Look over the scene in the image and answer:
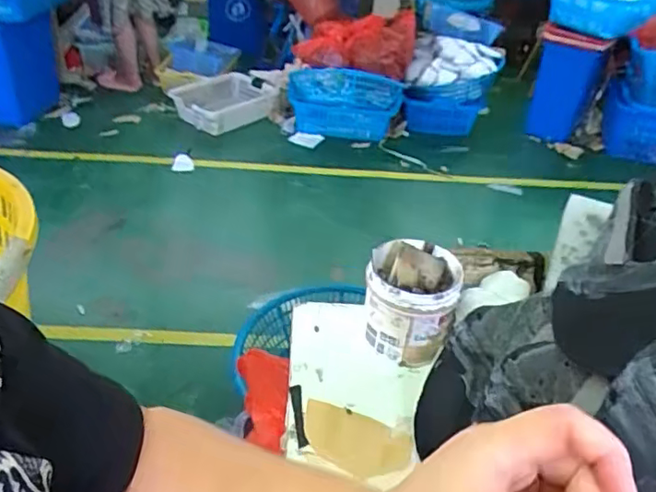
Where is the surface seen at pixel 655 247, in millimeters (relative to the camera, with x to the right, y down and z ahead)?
(241, 1, 420)

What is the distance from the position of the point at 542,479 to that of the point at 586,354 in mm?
236

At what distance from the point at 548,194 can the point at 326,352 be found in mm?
2310

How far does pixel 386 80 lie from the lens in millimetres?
2811

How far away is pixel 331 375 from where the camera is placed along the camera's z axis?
59.2 centimetres

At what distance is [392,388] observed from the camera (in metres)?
0.57

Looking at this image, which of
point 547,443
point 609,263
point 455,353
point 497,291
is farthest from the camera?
point 497,291

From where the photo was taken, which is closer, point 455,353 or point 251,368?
point 455,353

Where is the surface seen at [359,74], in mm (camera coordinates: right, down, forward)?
(156, -845, 2807)

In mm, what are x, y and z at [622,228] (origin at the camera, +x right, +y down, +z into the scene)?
(235, -14, 456)

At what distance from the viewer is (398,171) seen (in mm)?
2638

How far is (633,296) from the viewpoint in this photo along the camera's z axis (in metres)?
0.41

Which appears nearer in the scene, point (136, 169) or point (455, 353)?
point (455, 353)

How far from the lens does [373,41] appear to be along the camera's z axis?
9.205 ft

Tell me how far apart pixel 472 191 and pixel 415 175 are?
0.27 m

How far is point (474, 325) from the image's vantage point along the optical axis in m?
0.55

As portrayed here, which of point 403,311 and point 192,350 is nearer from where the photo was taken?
point 403,311

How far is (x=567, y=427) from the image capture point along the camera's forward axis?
234mm

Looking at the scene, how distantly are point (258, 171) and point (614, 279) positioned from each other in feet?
7.63

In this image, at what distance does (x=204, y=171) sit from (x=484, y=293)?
226.8 cm

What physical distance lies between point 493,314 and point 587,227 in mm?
174

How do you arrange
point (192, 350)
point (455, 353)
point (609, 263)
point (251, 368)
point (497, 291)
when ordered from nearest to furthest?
point (609, 263) → point (455, 353) → point (497, 291) → point (251, 368) → point (192, 350)

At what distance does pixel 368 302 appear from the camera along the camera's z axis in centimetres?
57.8
